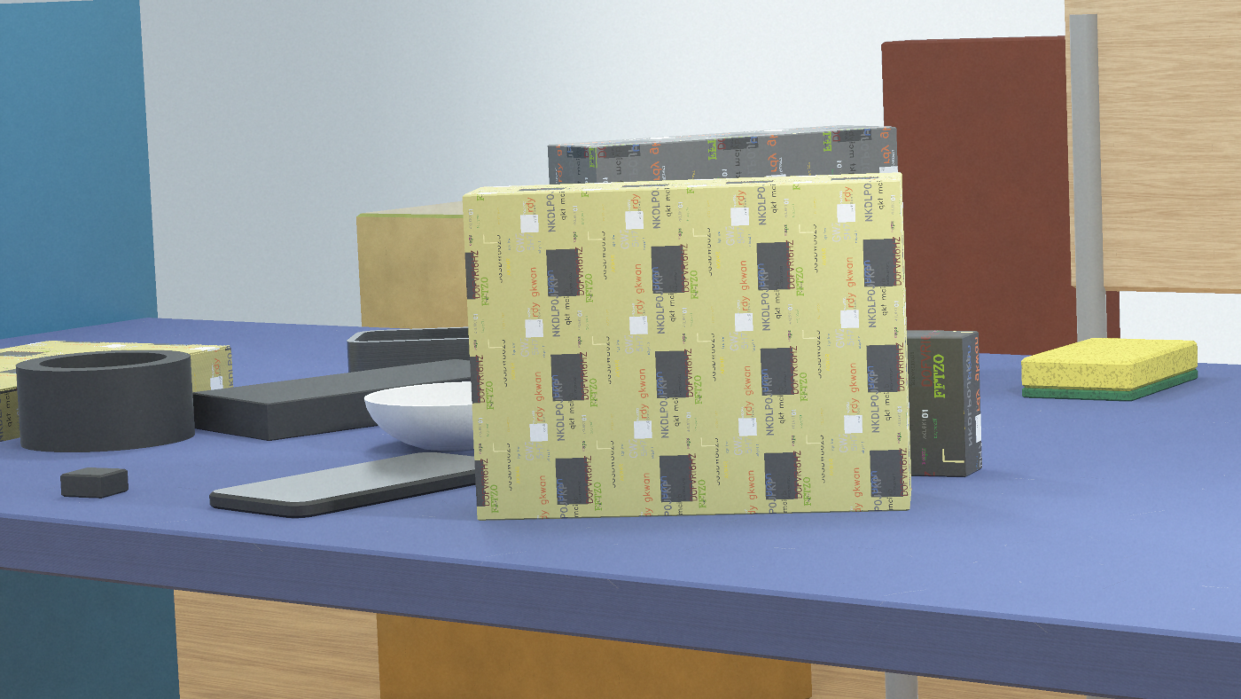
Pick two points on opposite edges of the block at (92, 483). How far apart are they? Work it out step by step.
Actual size ≈ 3.5 cm
Opposite edges: (60, 483), (128, 483)
Apparent size = 128 − 60 = 68 px
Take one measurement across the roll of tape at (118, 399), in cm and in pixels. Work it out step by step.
Actual size ≈ 10.2 cm
Opposite edges: (19, 406), (192, 395)
Apparent size = √((192 − 19)² + (406 − 395)²) = 173 px
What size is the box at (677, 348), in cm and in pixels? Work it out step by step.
Actual size ≈ 21.2 cm
Opposite edges: (470, 356), (906, 341)
Apparent size = √((906 − 470)² + (356 − 341)²) = 436 px
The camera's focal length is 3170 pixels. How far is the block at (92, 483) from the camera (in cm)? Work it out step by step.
Distance from the camera = focal length × actual size ÷ apparent size = 3170 × 3.5 ÷ 68 = 163.2 cm
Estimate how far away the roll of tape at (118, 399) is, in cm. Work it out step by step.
Distance from the camera = focal length × actual size ÷ apparent size = 3170 × 10.2 ÷ 173 = 186.9 cm
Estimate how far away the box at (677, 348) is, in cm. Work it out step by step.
Distance from the camera = focal length × actual size ÷ apparent size = 3170 × 21.2 ÷ 436 = 154.1 cm
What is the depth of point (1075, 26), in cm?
296.9
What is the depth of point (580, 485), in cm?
154.7
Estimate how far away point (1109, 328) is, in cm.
478.4
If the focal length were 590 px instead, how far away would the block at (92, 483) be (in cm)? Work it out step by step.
Distance from the camera = focal length × actual size ÷ apparent size = 590 × 3.5 ÷ 68 = 30.4 cm
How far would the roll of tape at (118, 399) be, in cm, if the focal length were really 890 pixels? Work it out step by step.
Distance from the camera = focal length × actual size ÷ apparent size = 890 × 10.2 ÷ 173 = 52.5 cm
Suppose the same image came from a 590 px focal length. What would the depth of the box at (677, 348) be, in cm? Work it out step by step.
Distance from the camera = focal length × actual size ÷ apparent size = 590 × 21.2 ÷ 436 = 28.7 cm
